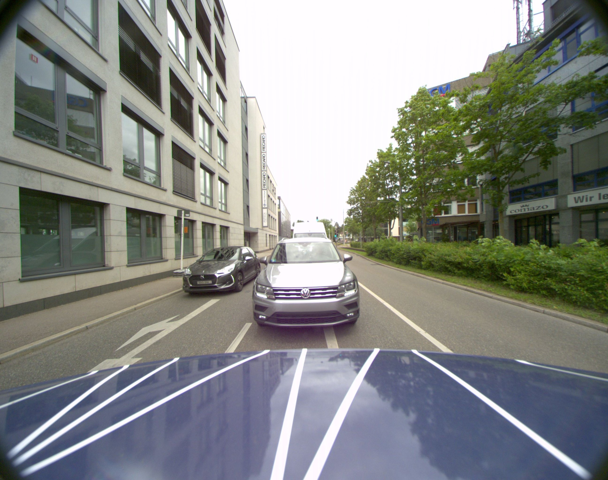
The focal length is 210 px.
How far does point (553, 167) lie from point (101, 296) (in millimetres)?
23321

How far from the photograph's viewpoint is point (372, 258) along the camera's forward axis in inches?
692

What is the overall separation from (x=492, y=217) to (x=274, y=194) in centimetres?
3485

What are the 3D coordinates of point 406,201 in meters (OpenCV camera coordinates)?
(11.50, -4.59, 24.15)

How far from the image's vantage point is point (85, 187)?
593 centimetres

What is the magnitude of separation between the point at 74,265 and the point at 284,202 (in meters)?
60.3

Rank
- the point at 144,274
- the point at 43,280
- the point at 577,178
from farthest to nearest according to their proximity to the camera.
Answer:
the point at 577,178 > the point at 144,274 > the point at 43,280

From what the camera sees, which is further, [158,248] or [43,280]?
[158,248]

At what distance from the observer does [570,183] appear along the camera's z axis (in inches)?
485

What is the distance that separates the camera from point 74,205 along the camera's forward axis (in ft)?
19.2

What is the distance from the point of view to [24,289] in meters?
4.64

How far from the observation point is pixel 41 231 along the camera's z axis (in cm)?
513

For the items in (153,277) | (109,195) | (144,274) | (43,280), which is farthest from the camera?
(153,277)

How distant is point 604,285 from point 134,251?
40.8 feet

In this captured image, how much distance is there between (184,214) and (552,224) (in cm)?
2428

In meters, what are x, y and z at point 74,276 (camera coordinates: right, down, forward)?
(-6.25, 0.93, 5.78)

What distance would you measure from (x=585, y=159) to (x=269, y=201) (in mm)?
32800

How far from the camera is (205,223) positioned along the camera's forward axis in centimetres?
1315

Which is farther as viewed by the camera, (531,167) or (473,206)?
(473,206)

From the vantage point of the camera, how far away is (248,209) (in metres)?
28.0

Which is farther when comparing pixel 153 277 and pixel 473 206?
pixel 473 206

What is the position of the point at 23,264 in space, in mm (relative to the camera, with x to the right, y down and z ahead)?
(-6338, 506, 4798)

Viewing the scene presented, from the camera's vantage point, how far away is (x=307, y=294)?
10.6 feet
